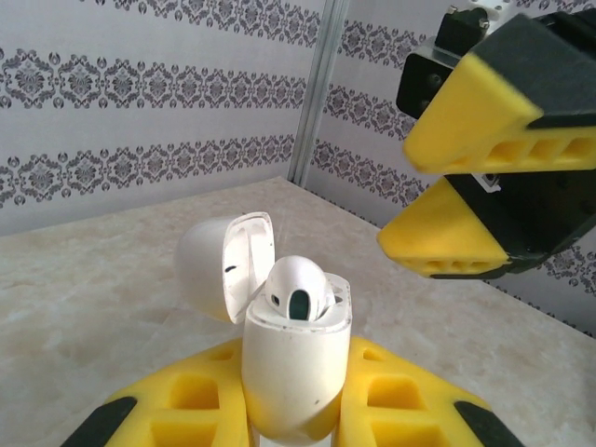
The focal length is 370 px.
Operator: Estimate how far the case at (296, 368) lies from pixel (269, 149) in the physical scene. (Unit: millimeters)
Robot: About 825 mm apart.
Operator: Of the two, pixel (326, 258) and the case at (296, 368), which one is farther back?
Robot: Pixel (326, 258) is deeper.
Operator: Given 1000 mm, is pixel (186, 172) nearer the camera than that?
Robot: yes
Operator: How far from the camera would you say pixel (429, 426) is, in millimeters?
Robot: Depth: 56 mm.
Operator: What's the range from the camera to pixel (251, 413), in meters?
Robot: Roughly 0.066 m from the viewpoint.
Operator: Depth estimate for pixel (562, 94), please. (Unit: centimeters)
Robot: I'd say 10.9 cm.
